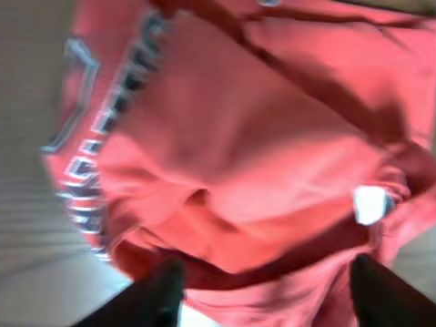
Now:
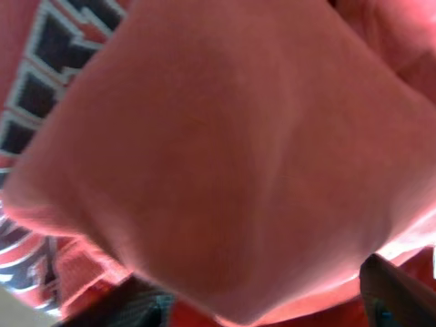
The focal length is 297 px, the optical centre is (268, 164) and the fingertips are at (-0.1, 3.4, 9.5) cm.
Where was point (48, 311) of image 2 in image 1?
[99, 255]
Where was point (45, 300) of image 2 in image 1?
[101, 245]
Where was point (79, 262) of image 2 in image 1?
[121, 218]
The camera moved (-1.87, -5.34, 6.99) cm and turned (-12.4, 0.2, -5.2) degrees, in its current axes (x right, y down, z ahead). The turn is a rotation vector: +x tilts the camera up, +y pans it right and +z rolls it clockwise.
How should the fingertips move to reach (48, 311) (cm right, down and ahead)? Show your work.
Match in image 1: (99, 255)
Lens distortion: small
Corrected for the turn = (99, 255) rotated by (12.4, -0.2, 5.2) degrees = (99, 173)
Parallax in y = 173 - 311 = -138 px
Pixels from centre = 173 - 164 = 9 px
Depth = (focal length * move down - pixels from centre * move ahead) / parallax = (297 * (-5.34) - 9 * 6.99) / (-138) = (-1585.98 - 62.91) / (-138) = -1648.89 / (-138) = 11.9 cm
Right of the camera ≈ -8.9 cm
Down from the camera ≈ 6.0 cm
From the fingertips = (right, down, depth) - fingertips = (-8.9, 6.0, 11.9) - (-0.1, 3.4, 9.5) = (-8.8, 2.6, 2.4) cm
If I closed now, would that point be between the fingertips? no
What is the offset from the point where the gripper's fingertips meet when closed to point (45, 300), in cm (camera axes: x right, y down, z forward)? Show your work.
Match in image 1: (101, 245)
Lens distortion: small
Corrected for the turn = (101, 245) rotated by (12.4, -0.2, 5.2) degrees = (101, 164)
Parallax in y = 164 - 300 = -136 px
Pixels from centre = 164 - 164 = 0 px
Depth = (focal length * move down - pixels from centre * move ahead) / parallax = (297 * (-5.34) - 0 * 6.99) / (-136) = (-1585.98 - 0) / (-136) = -1585.98 / (-136) = 11.7 cm
Right of the camera = (x - centre x) * depth / focal length = (45 - 268) * 11.7 / 297 = -8.8 cm
Down from the camera = (y - centre y) * depth / focal length = (300 - 164) * 11.7 / 297 = 5.4 cm
From the fingertips = (right, down, depth) - fingertips = (-8.8, 5.4, 11.7) - (-0.1, 3.4, 9.5) = (-8.7, 2.0, 2.2) cm
If I closed now, would that point be between the fingertips? no
